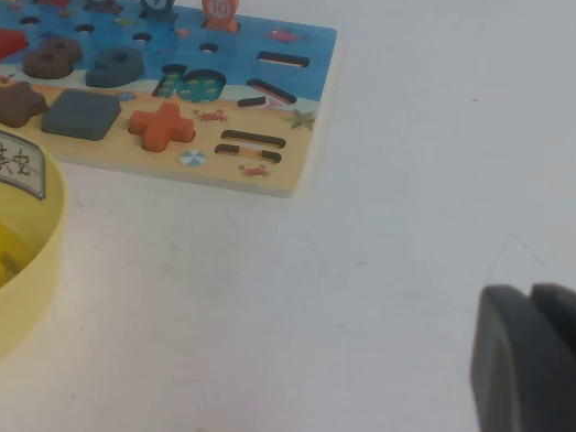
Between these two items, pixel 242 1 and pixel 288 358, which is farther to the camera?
pixel 242 1

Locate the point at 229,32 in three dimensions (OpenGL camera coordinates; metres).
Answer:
(-0.039, 0.123, -0.443)

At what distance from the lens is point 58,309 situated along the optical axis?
0.894ft

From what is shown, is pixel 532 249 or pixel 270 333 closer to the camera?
pixel 270 333

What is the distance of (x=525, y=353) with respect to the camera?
9.1 cm

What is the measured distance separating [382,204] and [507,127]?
107mm

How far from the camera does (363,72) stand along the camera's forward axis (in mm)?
427

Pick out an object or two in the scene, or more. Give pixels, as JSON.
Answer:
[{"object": "yellow bowl", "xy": [50, 220]}]

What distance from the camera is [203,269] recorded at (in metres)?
0.293

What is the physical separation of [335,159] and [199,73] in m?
0.108

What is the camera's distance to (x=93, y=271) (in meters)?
0.288

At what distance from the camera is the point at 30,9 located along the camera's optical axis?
44.8 cm

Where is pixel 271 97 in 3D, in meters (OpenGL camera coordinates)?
(-0.010, 0.070, -0.391)

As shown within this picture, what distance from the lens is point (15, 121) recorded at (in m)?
0.349

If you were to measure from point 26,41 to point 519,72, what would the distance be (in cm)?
31.4

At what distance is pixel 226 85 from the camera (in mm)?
396

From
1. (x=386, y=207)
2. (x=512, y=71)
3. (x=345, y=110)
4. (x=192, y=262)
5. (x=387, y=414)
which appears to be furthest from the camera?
(x=512, y=71)

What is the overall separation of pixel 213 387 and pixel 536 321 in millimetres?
171
